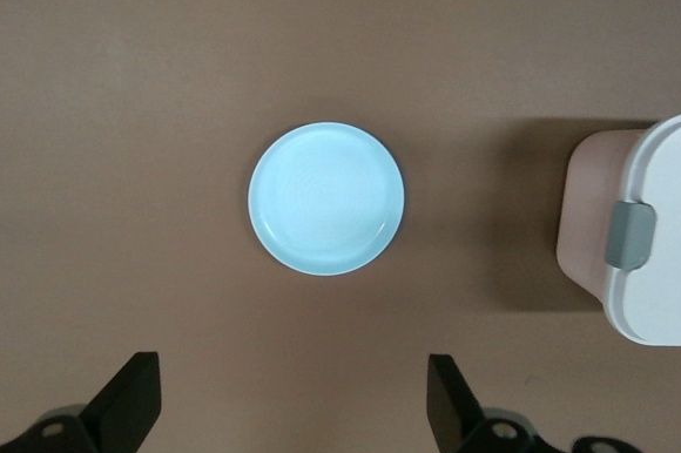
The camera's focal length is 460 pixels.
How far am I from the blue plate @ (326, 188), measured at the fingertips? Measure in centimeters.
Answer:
40.3 cm
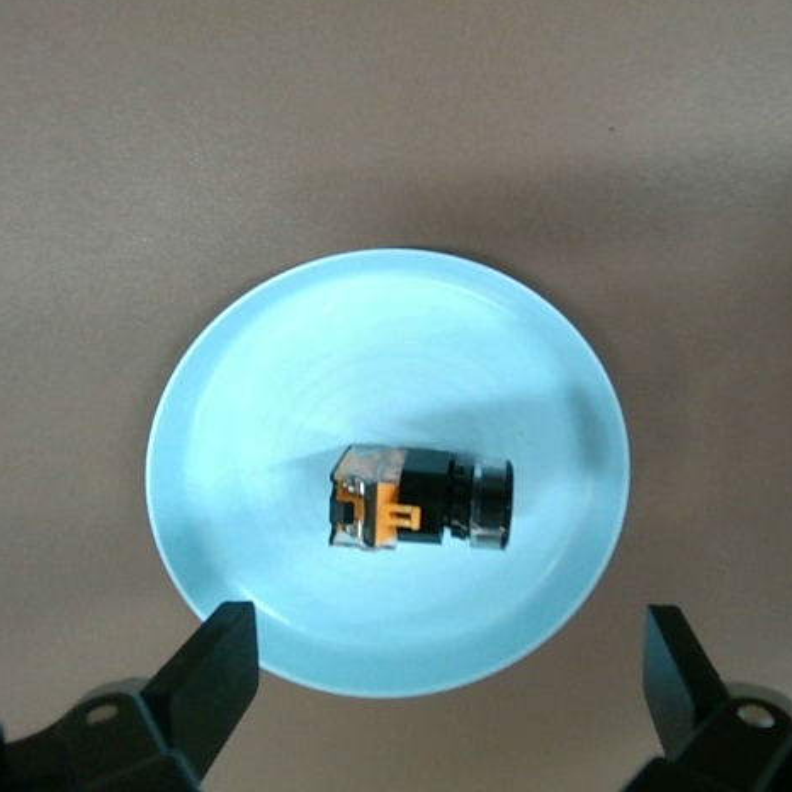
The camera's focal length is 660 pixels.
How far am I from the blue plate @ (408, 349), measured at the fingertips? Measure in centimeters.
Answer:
12.6 cm
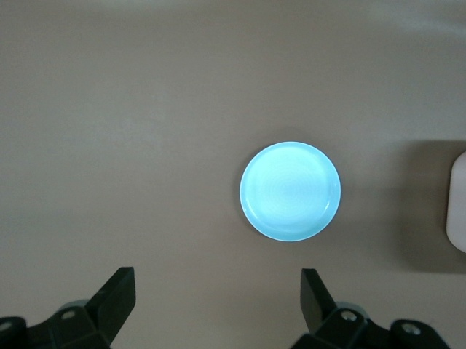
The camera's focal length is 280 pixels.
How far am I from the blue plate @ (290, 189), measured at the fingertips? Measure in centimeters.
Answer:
39.1 cm
